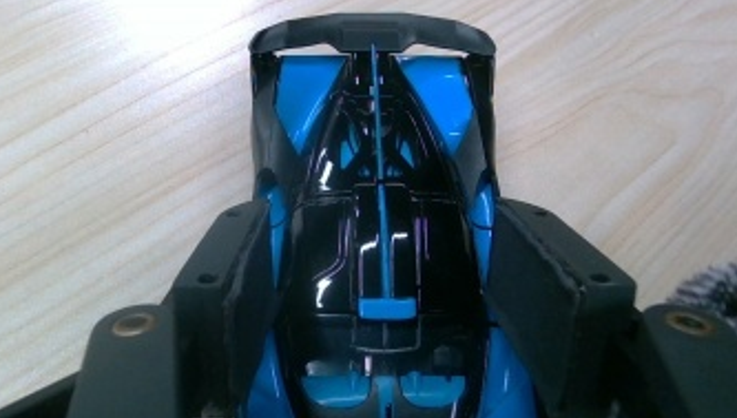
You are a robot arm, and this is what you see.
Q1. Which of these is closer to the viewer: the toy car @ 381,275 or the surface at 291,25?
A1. The toy car @ 381,275

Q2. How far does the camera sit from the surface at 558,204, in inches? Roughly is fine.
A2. Approximately 6 inches

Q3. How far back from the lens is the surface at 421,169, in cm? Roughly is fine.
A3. Approximately 10 centimetres

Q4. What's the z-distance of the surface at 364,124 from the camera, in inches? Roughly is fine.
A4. Approximately 4 inches

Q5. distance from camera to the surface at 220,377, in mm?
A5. Approximately 68 millimetres

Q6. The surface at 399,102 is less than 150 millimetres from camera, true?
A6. Yes

